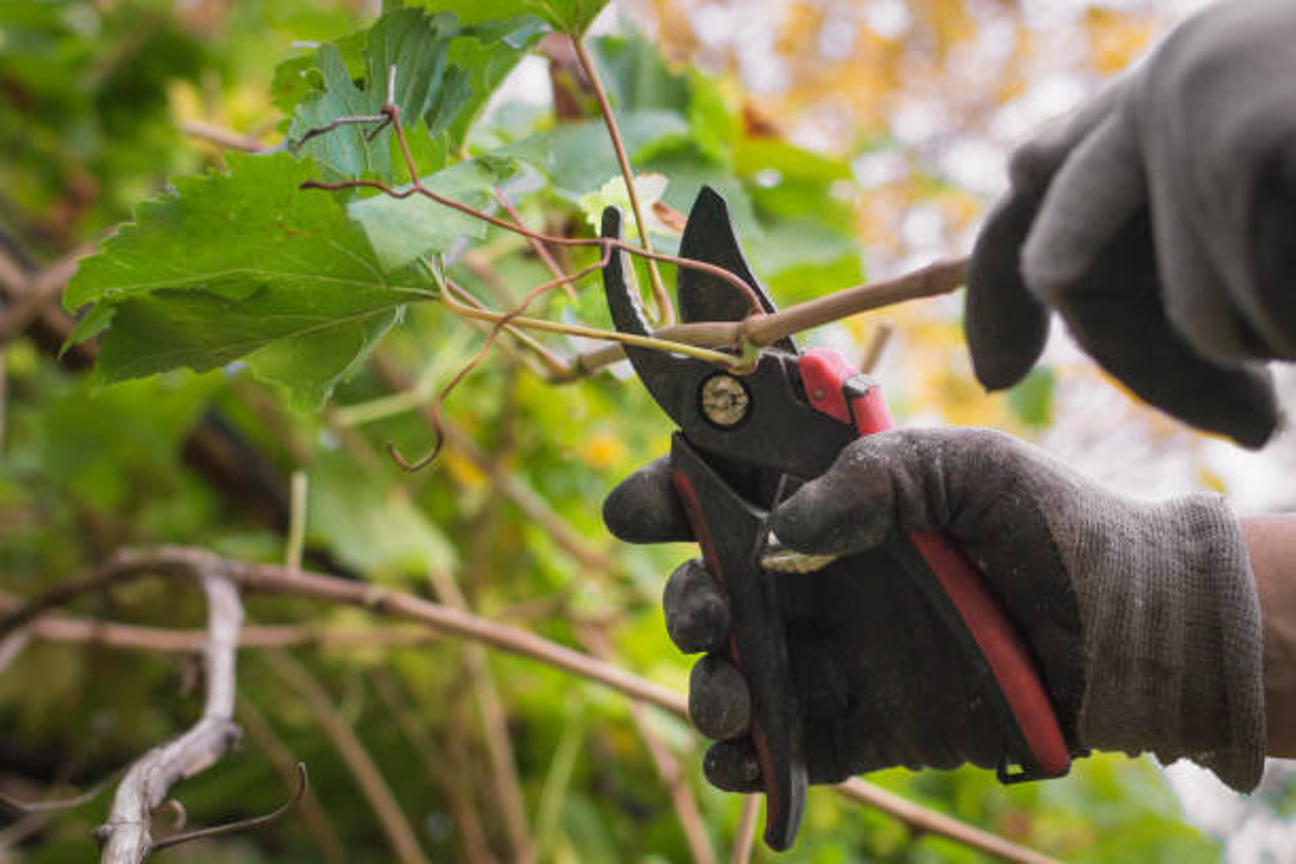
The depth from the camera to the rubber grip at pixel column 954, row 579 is 14 inches.
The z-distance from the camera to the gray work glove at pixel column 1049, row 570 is 15 inches.
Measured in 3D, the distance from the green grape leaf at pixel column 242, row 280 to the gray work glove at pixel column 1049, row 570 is 10 inches.
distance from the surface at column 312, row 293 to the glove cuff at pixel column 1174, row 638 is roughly 10 inches
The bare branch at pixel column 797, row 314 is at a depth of 13 inches.
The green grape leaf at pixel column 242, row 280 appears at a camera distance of 14 inches.
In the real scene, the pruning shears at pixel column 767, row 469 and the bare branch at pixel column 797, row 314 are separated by 3 inches, point to point.
